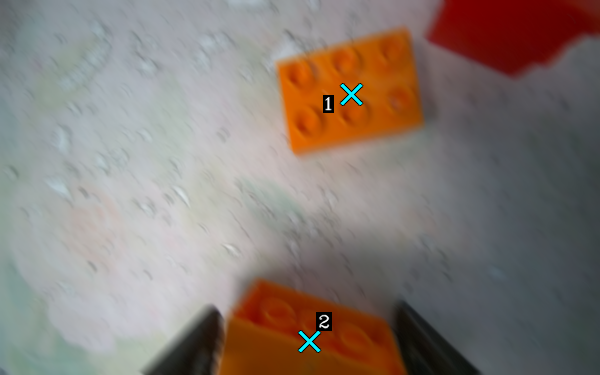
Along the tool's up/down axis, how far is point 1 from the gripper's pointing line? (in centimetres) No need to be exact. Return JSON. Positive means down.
{"down_cm": -8}
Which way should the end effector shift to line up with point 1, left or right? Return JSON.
{"answer": "right"}
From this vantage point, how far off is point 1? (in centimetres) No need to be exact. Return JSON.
{"answer_cm": 8}
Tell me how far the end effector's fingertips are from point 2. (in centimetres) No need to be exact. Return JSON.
{"answer_cm": 2}
